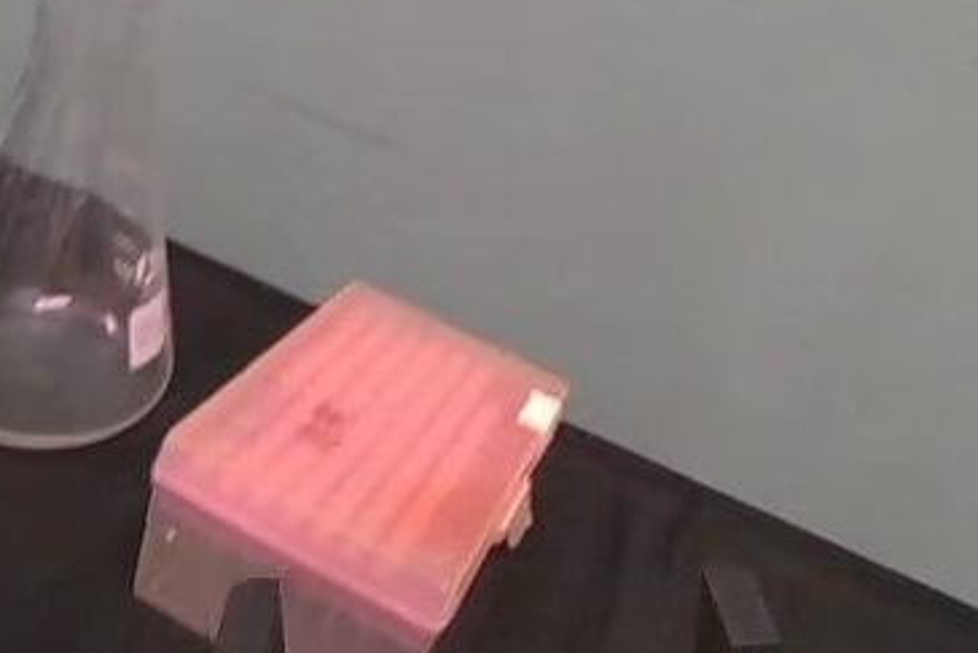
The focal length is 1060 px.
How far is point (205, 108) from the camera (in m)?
0.758
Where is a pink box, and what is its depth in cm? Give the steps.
Location: (356, 468)
Edges: (205, 405), (480, 563)
Size in the image = sqrt((480 - 205)^2 + (563 - 405)^2) = 317 px
Real size: about 8.4 cm
Depth = focal length * real size / size in the image = 1060 * 8.4 / 317 = 28.1 cm
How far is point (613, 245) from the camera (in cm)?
68.4
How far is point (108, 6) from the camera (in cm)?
28.7
